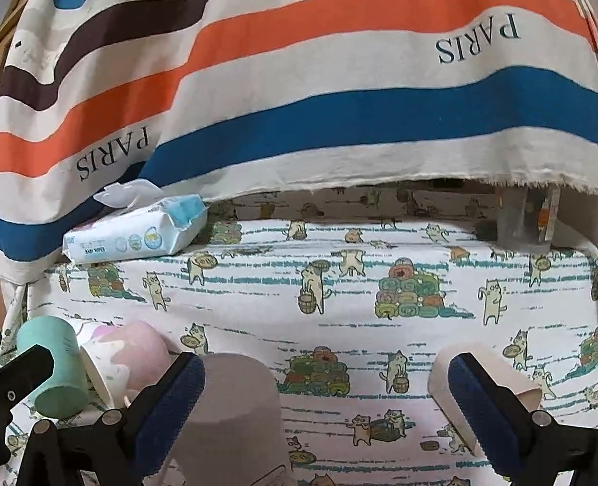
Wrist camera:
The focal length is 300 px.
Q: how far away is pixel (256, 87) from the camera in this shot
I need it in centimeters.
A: 32.5 cm
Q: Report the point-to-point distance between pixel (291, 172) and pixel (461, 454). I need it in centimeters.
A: 34.2 cm
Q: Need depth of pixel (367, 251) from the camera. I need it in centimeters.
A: 29.6 cm
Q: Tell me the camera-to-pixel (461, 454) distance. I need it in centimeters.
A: 17.3 cm
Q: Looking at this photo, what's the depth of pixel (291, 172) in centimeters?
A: 34.3 cm
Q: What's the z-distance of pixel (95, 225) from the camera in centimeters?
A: 33.4 cm
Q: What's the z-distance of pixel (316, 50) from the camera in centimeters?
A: 29.0 cm
